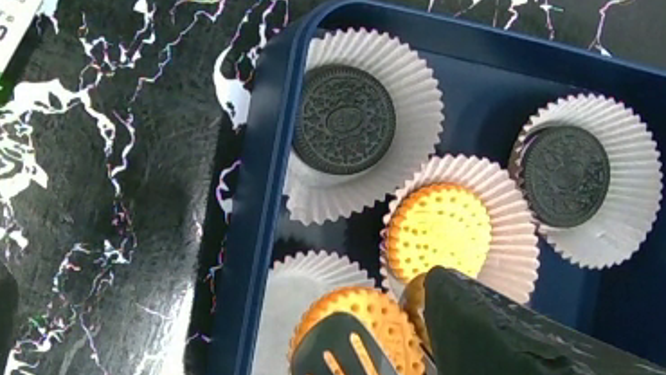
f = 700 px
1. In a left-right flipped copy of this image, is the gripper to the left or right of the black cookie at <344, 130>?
right
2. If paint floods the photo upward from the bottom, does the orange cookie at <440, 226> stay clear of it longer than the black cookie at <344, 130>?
no
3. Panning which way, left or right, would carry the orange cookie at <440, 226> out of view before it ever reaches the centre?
left
